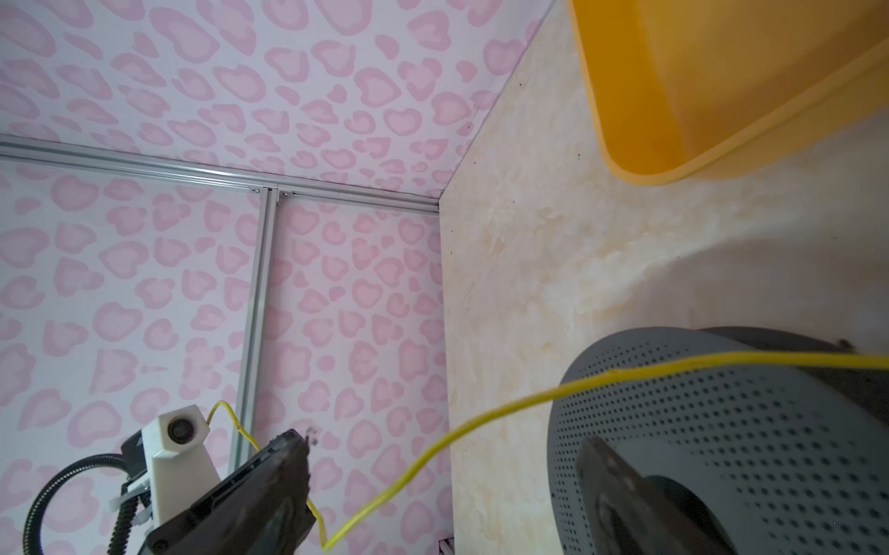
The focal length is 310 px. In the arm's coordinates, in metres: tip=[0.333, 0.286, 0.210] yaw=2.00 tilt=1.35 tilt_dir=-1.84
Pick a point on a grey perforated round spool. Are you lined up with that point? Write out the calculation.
Grey perforated round spool: at (779, 453)
Going straight down, the gripper lands at: (733, 424)
Gap right in the image ≈ 0.013 m
Gap up in the image ≈ -0.007 m
Image right, in the arm's axes = (cos(yaw), sin(yaw)) = (cos(2.00), sin(2.00)) = (-0.416, 0.909)
Image up, in the arm's axes = (-sin(yaw), cos(yaw)) = (-0.909, -0.416)
Move = gap right × image right + gap up × image up = 0.013 × (-0.416, 0.909) + (-0.007) × (-0.909, -0.416) = (0.001, 0.015) m
Goal = tip + move = (0.333, 0.286) + (0.001, 0.015) = (0.334, 0.301) m
Distance to move = √(0.001² + 0.015²) = 0.015 m
Lined up (within 0.02 m)? 0.015 < 0.02, so yes
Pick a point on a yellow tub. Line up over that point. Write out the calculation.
Yellow tub: at (720, 83)
Going straight down, the gripper lands at: (733, 424)
Gap right in the image ≈ -0.012 m
Gap up in the image ≈ 0.186 m
Image right, in the arm's axes = (cos(yaw), sin(yaw)) = (cos(2.00), sin(2.00)) = (-0.416, 0.909)
Image up, in the arm's axes = (-sin(yaw), cos(yaw)) = (-0.909, -0.416)
Move = gap right × image right + gap up × image up = -0.012 × (-0.416, 0.909) + 0.186 × (-0.909, -0.416) = (-0.164, -0.088) m
Goal = tip + move = (0.333, 0.286) + (-0.164, -0.088) = (0.169, 0.198) m
Distance to move = √((-0.164)² + (-0.088)²) = 0.186 m
Lined up before moving (within 0.02 m)? 0.186 ≥ 0.02, so no
